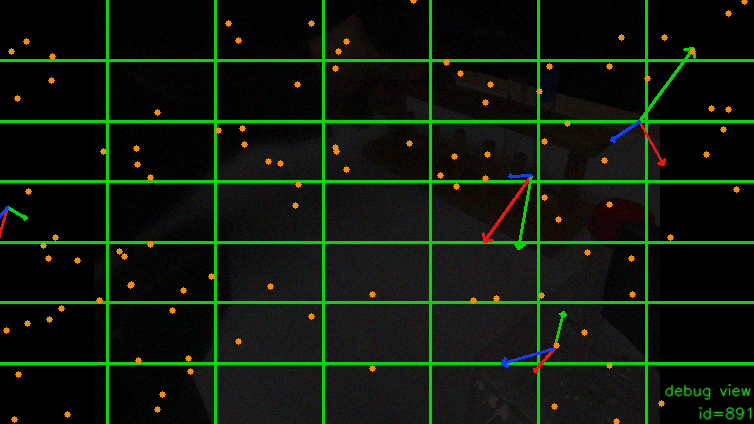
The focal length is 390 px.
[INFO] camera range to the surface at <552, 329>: 17 centimetres
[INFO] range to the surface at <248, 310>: 29 centimetres
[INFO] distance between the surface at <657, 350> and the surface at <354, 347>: 20 centimetres
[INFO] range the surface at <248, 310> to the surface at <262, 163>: 23 centimetres
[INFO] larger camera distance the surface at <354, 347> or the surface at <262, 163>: the surface at <262, 163>
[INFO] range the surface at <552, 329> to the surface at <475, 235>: 16 centimetres
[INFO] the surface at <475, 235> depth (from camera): 33 centimetres
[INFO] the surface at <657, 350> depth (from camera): 8 centimetres
